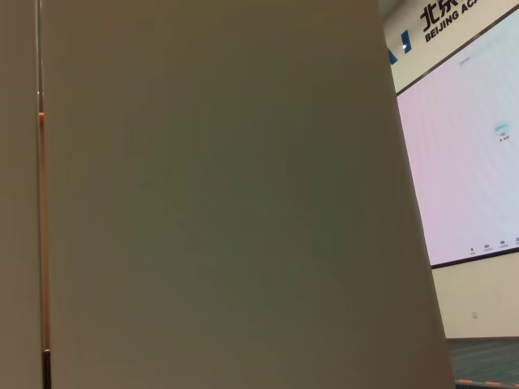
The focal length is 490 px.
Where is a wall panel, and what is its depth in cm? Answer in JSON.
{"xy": [210, 195], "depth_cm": 45.3}
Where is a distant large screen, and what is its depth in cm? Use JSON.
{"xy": [470, 154], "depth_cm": 336.6}
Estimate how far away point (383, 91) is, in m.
0.532
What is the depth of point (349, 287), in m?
0.491
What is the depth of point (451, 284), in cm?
353.0
